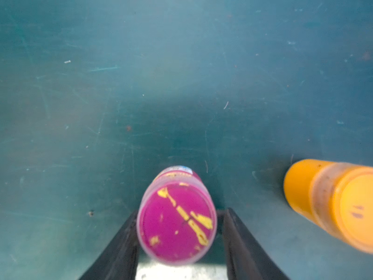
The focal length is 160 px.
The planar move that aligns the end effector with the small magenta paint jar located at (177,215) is 0.1 cm left and 3.7 cm up.
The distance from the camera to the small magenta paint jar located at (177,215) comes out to 5.7 cm.
